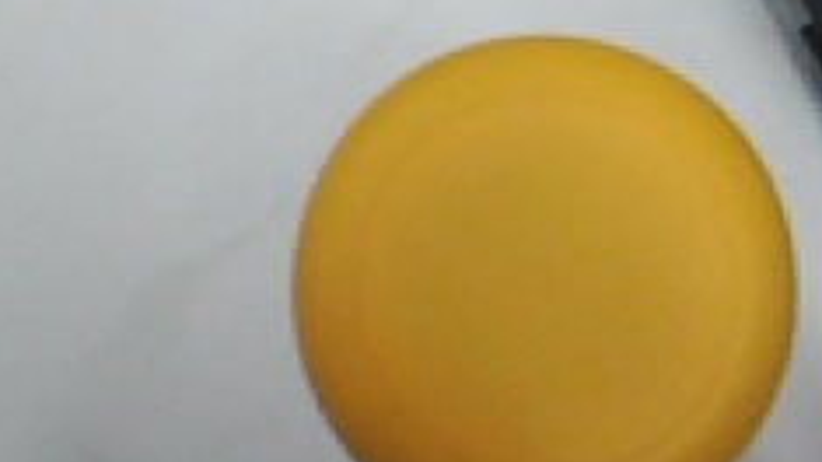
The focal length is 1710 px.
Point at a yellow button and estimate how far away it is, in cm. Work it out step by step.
Pixel: (547, 250)
Edges: (295, 292), (792, 292)
Span in the image = 792 - 295 = 497 px
Real span ≈ 3.7 cm
Depth = focal length * real span / span in the image = 1710 * 3.7 / 497 = 12.7 cm
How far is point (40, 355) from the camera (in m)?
0.198
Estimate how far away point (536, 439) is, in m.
0.125
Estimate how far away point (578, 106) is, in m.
0.130
